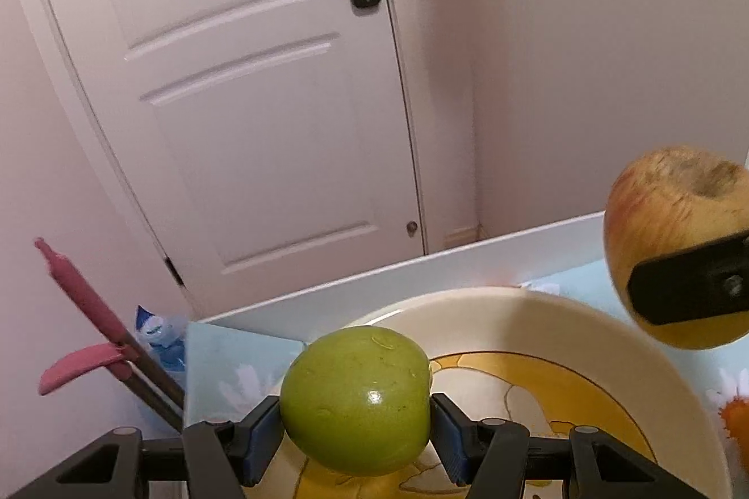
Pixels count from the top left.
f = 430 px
Set the gripper width for the green apple: how wide is it, in cm?
Answer: 4.9
